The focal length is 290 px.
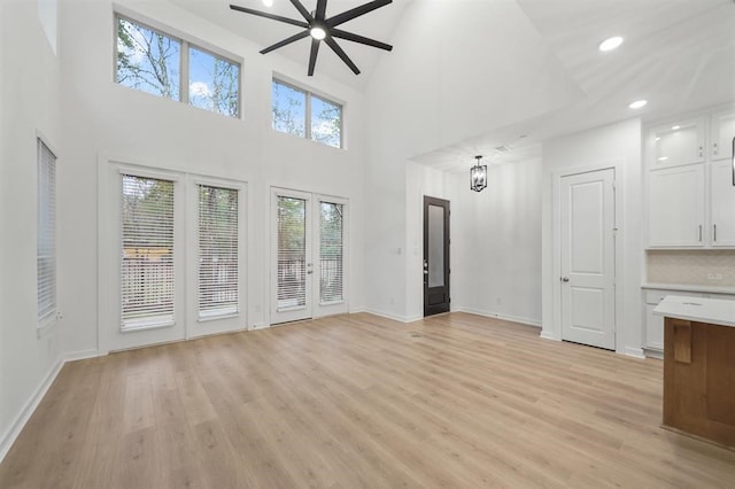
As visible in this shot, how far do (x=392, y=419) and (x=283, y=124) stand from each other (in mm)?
5340

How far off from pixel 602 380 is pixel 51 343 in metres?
5.88

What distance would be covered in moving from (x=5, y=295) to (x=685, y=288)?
6484 mm

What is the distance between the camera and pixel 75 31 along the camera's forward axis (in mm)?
3697

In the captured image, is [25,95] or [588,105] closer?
[25,95]

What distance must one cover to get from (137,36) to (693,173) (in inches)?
303

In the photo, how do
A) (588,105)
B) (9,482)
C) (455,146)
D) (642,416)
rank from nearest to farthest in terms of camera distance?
(9,482)
(642,416)
(588,105)
(455,146)

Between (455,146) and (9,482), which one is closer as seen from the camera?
(9,482)

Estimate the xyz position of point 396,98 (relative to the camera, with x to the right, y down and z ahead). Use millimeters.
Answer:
(594, -2972, 5941)

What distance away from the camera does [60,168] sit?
3.60m

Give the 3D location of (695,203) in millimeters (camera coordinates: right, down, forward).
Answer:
(3987, -496, 3559)

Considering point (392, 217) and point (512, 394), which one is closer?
point (512, 394)

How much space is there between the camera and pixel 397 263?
5820 mm

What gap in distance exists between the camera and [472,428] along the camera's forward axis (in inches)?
87.3

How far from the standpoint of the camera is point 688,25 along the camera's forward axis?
219 cm

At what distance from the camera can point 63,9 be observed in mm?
3619

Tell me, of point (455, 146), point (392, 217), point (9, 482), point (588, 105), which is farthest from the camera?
point (392, 217)

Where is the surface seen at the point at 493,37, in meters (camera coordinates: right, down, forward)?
(1.81, -2.99, 4.22)

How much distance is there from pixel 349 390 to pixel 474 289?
14.6 ft

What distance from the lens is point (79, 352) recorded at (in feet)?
11.9

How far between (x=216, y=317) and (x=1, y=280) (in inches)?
107

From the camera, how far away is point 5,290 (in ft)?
6.93

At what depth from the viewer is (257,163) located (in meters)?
5.14
